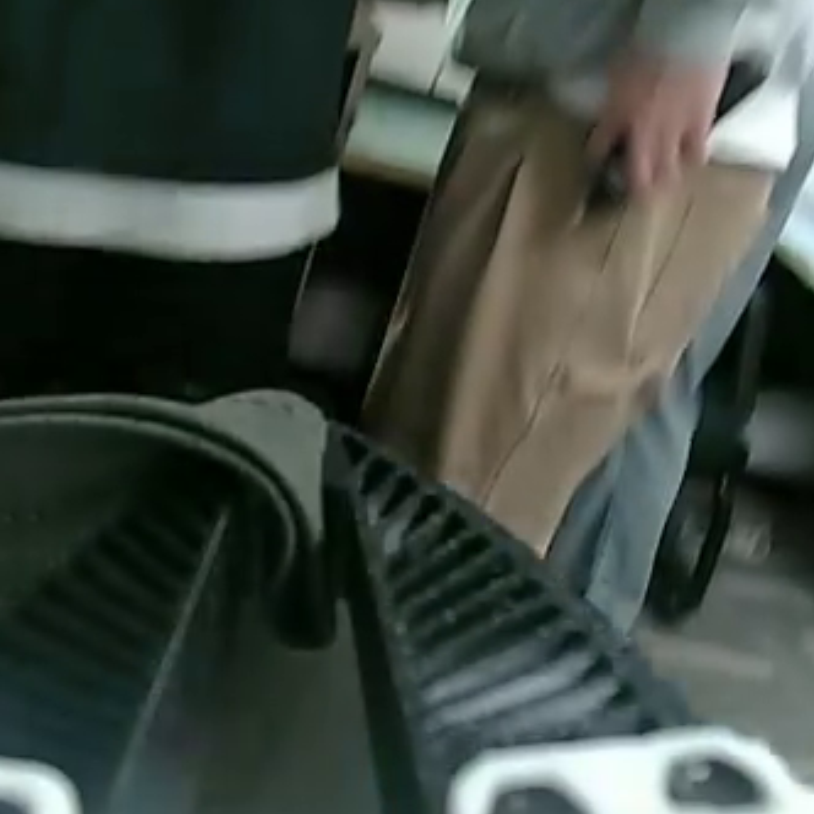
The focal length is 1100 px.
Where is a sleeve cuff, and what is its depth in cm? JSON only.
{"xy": [685, 25], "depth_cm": 81.3}
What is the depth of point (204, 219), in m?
0.82
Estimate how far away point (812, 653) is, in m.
2.03
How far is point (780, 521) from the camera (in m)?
2.28
